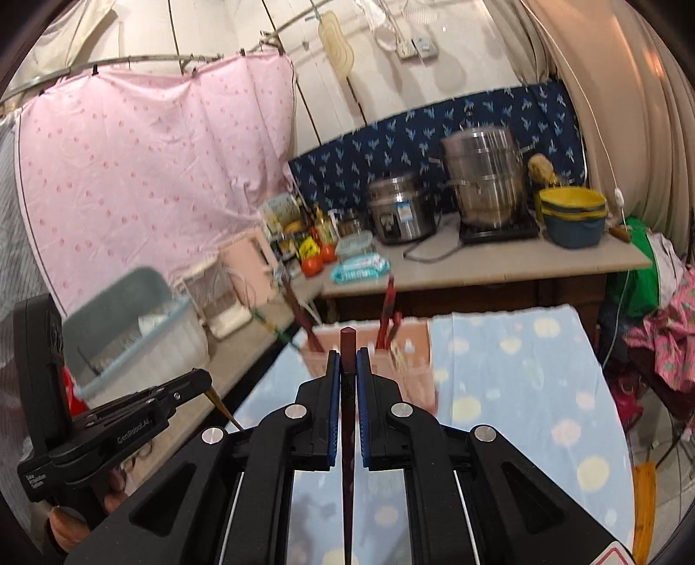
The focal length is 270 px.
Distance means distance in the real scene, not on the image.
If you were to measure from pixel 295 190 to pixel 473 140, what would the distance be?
40.66 inches

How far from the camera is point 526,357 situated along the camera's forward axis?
1.298ft

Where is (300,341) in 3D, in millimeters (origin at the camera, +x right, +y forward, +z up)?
(-127, 689, -129)

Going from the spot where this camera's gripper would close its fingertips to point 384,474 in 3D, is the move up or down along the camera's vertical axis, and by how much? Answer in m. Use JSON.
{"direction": "down", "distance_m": 0.215}

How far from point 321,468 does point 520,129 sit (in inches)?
49.66

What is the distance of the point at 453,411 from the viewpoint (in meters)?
0.366

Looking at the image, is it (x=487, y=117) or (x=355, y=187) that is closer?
(x=487, y=117)

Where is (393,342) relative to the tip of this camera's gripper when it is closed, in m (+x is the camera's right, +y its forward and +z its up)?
(0.064, 0.263, -0.038)

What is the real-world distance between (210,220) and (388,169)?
814 mm

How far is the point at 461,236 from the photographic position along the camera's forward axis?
825 millimetres

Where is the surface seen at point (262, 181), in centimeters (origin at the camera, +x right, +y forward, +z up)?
(-42.8, 120.3, 54.8)

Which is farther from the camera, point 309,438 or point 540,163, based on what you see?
point 540,163

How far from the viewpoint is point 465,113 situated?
86.4cm

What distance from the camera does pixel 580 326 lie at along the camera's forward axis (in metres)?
0.393

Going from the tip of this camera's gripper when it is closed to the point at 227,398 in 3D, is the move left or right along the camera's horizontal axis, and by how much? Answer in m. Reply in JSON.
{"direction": "left", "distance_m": 0.281}

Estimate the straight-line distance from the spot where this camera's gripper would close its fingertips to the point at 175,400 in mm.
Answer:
124

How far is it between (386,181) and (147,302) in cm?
91.2

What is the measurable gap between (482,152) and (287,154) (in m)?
1.044

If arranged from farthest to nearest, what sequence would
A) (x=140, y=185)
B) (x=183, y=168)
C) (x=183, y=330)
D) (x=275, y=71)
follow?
1. (x=275, y=71)
2. (x=183, y=168)
3. (x=140, y=185)
4. (x=183, y=330)

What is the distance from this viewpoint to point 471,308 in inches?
32.09

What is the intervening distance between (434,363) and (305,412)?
44.2 centimetres

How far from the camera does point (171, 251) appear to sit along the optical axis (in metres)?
0.782

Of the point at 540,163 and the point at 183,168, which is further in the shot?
the point at 183,168

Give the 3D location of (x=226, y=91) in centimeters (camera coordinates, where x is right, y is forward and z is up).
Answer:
(-57.9, 90.6, 94.8)

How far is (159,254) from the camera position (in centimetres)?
73.6

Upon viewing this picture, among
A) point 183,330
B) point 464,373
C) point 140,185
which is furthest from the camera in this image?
point 140,185

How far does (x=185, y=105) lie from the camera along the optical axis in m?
0.778
